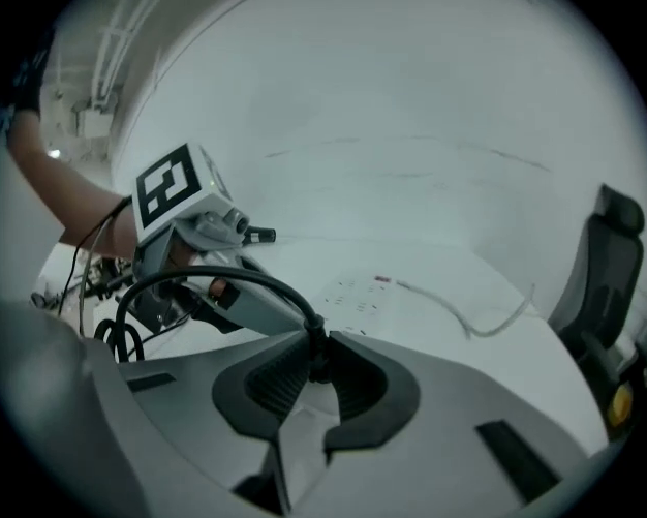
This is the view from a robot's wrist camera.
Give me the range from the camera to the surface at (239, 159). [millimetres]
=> About 517 millimetres.
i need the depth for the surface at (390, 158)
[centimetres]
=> Depth: 37.5 centimetres.
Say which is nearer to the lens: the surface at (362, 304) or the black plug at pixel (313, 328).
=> I'd say the black plug at pixel (313, 328).
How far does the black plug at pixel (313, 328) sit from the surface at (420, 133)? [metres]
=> roughly 0.526 metres
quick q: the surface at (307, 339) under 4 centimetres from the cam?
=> No.
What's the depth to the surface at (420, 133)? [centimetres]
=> 32.0 centimetres.
